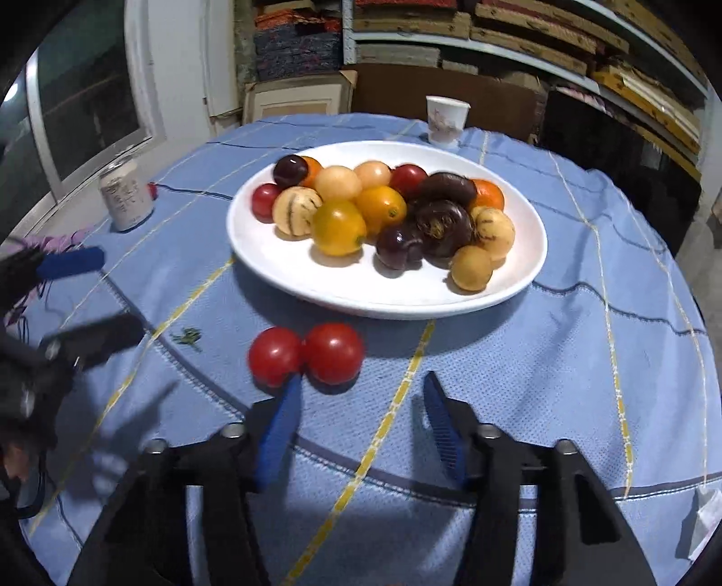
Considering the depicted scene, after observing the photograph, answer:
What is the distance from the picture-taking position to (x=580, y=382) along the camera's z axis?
0.132m

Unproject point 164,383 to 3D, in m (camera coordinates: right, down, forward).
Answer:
(-0.124, 0.047, 0.136)

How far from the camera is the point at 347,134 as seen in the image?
432 millimetres

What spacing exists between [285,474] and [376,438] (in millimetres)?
48

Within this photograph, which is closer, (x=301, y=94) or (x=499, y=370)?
(x=499, y=370)

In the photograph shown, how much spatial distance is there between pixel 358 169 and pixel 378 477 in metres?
0.222

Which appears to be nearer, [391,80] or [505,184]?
[505,184]

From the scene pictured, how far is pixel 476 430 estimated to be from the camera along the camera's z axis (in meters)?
0.078

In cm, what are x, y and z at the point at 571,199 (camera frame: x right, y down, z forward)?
(31.5, -16.5, 31.0)

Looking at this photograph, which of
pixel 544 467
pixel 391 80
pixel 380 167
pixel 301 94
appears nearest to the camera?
pixel 544 467

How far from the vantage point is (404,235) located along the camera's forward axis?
17.0cm

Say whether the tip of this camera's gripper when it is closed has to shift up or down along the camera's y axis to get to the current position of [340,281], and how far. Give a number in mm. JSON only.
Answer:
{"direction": "up", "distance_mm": 54}

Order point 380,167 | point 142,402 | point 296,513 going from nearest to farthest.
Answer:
point 296,513 < point 142,402 < point 380,167

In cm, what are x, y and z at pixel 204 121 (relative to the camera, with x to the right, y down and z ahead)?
(-84.5, -99.2, 105.3)

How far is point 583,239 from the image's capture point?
221 millimetres

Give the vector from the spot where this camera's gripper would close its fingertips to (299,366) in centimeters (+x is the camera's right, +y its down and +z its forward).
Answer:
(-3.3, -0.7, 0.5)

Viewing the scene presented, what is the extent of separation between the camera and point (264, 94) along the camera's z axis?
1106mm

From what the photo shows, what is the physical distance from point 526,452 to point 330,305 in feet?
0.346

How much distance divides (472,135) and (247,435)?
0.602 m

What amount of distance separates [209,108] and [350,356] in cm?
163.1

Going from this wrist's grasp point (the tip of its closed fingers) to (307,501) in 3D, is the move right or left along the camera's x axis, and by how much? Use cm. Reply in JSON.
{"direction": "left", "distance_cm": 2.6}

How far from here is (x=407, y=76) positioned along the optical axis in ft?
3.006

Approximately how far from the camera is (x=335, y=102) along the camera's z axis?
1049 mm

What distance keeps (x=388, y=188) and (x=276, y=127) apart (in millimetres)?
478

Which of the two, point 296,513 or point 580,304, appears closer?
point 296,513

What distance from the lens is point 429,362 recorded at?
0.496 ft

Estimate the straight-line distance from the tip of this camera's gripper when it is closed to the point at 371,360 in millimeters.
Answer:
24
